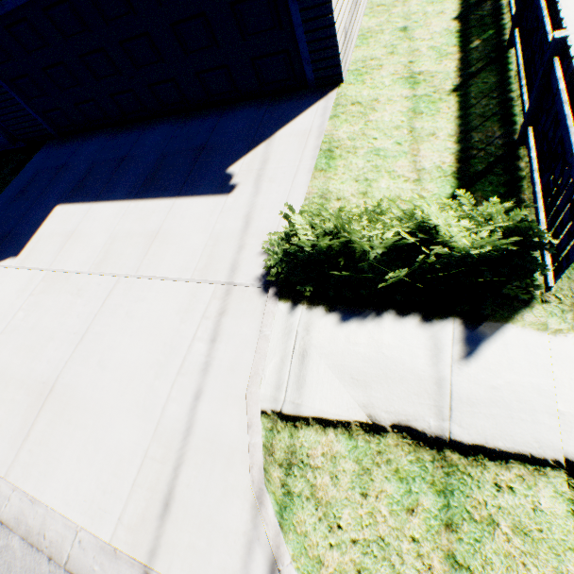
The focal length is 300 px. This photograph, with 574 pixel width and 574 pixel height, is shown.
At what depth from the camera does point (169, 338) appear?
14.4 feet

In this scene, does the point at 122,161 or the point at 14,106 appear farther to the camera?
the point at 14,106

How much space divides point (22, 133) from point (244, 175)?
9826mm

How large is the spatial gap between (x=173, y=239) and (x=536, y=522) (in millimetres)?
5823

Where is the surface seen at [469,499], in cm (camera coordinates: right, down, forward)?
(151, 176, 246)

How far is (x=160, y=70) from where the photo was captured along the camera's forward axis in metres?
7.22

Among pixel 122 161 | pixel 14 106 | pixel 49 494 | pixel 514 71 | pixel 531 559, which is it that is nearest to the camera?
pixel 531 559

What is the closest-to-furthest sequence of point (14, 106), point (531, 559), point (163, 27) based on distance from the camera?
point (531, 559) → point (163, 27) → point (14, 106)

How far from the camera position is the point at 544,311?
3022mm

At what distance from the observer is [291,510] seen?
2813 millimetres

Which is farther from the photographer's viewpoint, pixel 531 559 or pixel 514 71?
pixel 514 71

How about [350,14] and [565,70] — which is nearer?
[565,70]

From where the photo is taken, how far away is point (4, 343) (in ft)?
18.0

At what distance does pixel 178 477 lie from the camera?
3342 millimetres

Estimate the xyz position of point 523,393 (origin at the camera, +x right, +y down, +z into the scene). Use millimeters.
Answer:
(2142, 965, 2710)

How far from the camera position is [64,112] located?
9138mm

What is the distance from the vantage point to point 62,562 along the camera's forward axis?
10.8ft

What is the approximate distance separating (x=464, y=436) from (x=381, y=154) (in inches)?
165

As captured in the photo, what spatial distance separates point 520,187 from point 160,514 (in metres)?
5.76

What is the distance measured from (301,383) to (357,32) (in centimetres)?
812

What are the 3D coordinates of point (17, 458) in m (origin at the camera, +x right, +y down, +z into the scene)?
(-3.73, 2.38, 4.17)

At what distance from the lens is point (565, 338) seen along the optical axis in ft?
9.25

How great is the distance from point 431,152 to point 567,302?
2.84 m
